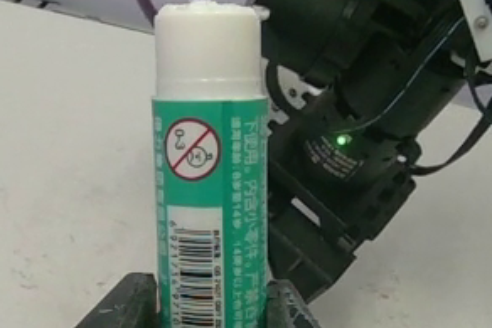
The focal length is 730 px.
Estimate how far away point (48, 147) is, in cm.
61.8
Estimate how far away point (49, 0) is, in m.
0.831
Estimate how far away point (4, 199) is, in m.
0.571
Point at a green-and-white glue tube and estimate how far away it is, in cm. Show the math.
Position in the image: (209, 101)
Endpoints: (157, 222), (265, 222)
Span in pixels = 265 - 157 = 108 px
Physical span ≈ 1.7 cm
Distance = focal length · physical span / span in pixels = 730 · 1.7 / 108 = 11.5 cm
